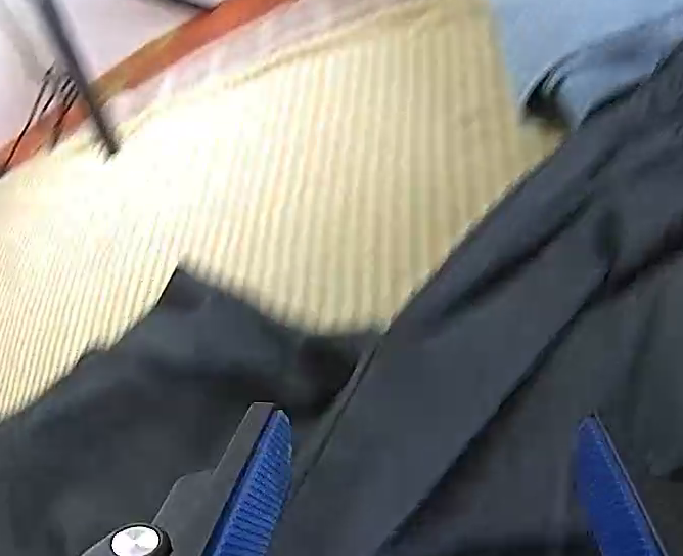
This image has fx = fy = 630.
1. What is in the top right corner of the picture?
Light blue fabric
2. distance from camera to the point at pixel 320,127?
35.6 centimeters
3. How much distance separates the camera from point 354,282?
28.9 centimeters
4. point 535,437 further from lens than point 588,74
no
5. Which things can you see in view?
I can see dark fabric, light blue cloth, a striped yellowish surface, a thin dark pole, some dark cords and my gripper's blue-padded jaws.
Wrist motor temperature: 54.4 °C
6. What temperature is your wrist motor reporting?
My wrist motor is reporting 54.4 °C.
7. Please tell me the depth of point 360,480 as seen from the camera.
19.0 centimeters
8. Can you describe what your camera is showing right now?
Your gripper's two jaws are over a dark, crumpled piece of fabric lying on a yellowish striped surface, with some light blue cloth nearby.
